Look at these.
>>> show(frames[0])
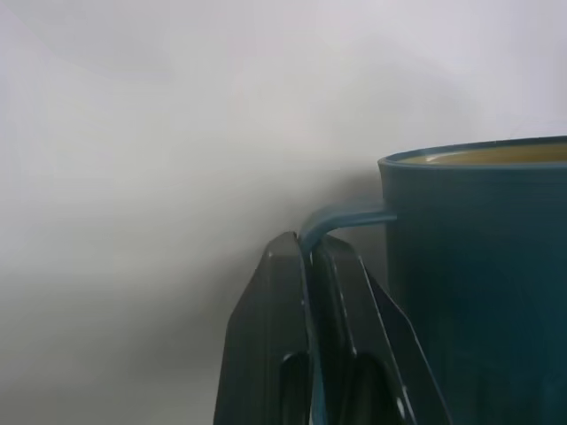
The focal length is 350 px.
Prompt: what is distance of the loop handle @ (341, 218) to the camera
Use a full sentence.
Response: The estimated depth of the loop handle @ (341, 218) from the camera is 0.091 meters.

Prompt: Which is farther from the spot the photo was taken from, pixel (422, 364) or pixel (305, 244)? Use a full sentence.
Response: Of pixel (422, 364) and pixel (305, 244), the one with the larger depth is pixel (305, 244).

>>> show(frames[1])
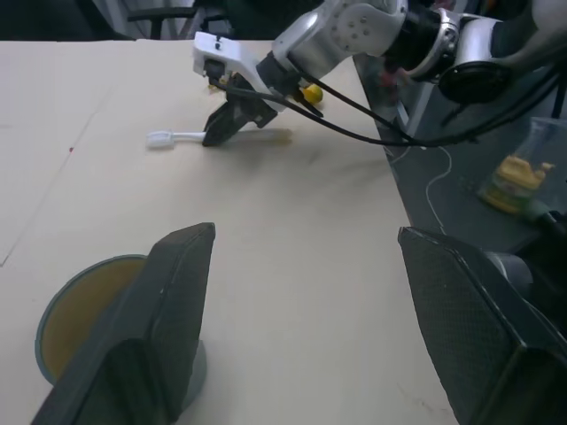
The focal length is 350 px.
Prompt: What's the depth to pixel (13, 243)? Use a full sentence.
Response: Pixel (13, 243) lies at roughly 0.342 meters from the camera.

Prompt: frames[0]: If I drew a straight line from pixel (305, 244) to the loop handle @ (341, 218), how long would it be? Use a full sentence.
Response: Going straight from pixel (305, 244) to the loop handle @ (341, 218) covers 0.013 meters.

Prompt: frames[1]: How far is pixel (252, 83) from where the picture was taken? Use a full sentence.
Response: The camera depth at pixel (252, 83) is 0.373 meters.

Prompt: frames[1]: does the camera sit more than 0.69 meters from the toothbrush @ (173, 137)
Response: Nope

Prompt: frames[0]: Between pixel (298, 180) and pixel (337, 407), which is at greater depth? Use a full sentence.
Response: In terms of distance to the camera, between pixel (298, 180) and pixel (337, 407) the larger belongs to pixel (298, 180).

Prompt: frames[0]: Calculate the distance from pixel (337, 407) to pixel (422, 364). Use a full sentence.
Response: The straight-line distance between pixel (337, 407) and pixel (422, 364) is 0.018 meters.

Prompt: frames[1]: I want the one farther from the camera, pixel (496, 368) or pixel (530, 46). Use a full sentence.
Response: Of pixel (496, 368) and pixel (530, 46), the one farther from the camera is pixel (530, 46).

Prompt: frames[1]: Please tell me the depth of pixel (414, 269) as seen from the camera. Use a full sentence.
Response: Measured from the camera, pixel (414, 269) is 0.095 meters away.

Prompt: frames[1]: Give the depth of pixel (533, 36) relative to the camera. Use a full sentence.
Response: Looking through the camera, pixel (533, 36) is about 0.308 meters away.

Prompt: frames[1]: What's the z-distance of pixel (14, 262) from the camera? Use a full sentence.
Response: Pixel (14, 262) appears at a camera distance of 0.325 meters.

